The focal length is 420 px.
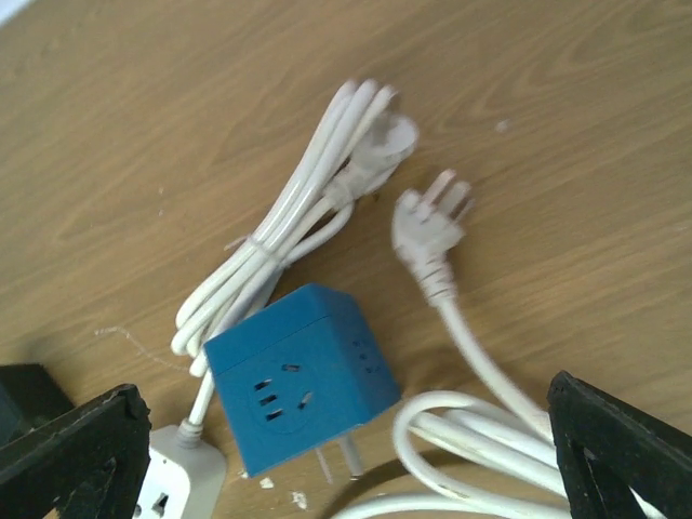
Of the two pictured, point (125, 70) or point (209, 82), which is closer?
point (209, 82)

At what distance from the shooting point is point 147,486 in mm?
211

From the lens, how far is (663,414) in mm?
173

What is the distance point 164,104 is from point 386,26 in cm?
15.9

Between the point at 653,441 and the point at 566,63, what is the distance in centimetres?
20.1

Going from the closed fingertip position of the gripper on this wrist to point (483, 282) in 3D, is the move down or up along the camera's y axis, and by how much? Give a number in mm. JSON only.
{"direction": "up", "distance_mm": 22}

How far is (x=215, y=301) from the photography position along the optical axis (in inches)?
8.29

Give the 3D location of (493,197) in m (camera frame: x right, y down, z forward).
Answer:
(0.073, -0.032, 0.210)

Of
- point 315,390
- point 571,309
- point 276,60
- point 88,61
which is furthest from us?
point 88,61

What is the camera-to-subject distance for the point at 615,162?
19.5 cm

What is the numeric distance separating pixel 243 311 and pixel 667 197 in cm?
20.2

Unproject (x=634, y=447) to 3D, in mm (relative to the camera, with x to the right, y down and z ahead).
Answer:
(46, 30, 68)

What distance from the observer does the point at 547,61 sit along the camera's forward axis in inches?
8.37

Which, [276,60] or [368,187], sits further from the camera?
[276,60]

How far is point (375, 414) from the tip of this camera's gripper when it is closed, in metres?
0.07

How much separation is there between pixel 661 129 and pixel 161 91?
0.982 feet

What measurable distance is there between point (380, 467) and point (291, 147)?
18.2cm

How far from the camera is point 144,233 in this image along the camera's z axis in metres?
0.28

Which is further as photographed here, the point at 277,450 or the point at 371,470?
the point at 371,470

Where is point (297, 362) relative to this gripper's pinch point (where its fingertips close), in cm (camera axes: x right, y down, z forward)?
(-2.0, 0.7, 7.0)

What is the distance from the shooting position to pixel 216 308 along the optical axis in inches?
8.33

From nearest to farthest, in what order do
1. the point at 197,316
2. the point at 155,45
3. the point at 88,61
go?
the point at 197,316
the point at 155,45
the point at 88,61

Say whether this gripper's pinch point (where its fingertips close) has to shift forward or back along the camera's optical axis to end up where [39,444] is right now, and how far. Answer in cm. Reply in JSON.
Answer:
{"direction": "back", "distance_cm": 2.8}

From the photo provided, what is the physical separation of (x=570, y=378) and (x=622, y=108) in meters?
0.17

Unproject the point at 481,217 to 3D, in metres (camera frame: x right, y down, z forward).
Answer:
(0.067, -0.022, 0.210)

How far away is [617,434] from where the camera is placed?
71 mm

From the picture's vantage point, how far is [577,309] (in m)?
0.19
